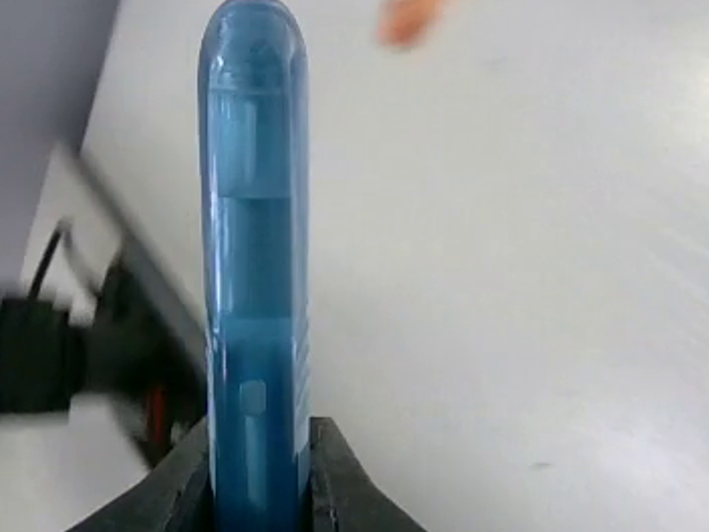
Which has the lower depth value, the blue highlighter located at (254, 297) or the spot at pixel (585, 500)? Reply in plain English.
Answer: Of the blue highlighter located at (254, 297) and the spot at pixel (585, 500), the one in front from the camera's view is the blue highlighter located at (254, 297).
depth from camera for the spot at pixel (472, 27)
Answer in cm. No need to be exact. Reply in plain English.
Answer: In camera coordinates, the spot at pixel (472, 27) has a depth of 38 cm.
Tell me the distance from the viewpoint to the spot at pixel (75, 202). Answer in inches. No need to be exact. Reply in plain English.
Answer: Along the camera's viewing axis, the spot at pixel (75, 202) is 28 in out.
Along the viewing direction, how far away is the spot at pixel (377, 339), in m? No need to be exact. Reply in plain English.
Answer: The spot at pixel (377, 339) has a depth from the camera of 0.41 m.
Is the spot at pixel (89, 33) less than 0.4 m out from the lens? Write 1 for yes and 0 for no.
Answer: 0
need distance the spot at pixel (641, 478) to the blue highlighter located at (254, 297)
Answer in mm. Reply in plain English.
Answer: Taking depth into account, the spot at pixel (641, 478) and the blue highlighter located at (254, 297) are 248 mm apart.
